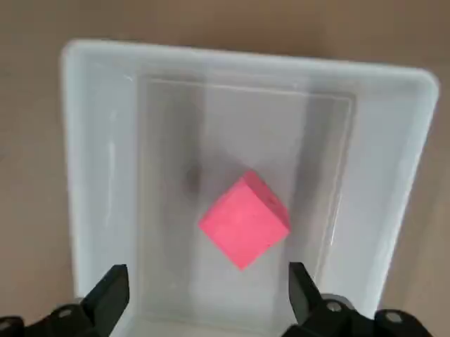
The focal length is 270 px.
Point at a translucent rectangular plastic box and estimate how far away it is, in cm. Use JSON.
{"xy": [167, 123], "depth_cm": 28.1}
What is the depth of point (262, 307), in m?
0.326
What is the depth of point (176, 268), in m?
0.324
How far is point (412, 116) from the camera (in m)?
0.179
